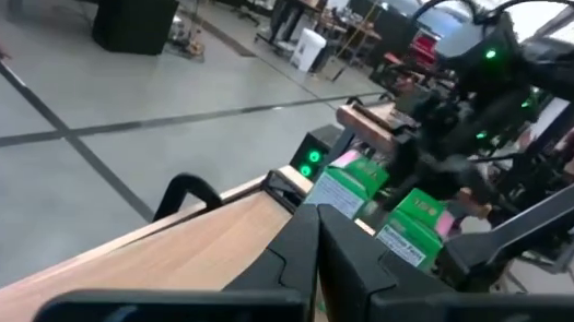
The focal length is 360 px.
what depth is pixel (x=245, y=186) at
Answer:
680 mm
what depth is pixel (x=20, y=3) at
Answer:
2600 mm
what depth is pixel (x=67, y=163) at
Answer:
1697 mm
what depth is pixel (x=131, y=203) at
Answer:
1683 mm
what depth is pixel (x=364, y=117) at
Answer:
1683 mm
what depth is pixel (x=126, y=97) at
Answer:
2462 mm
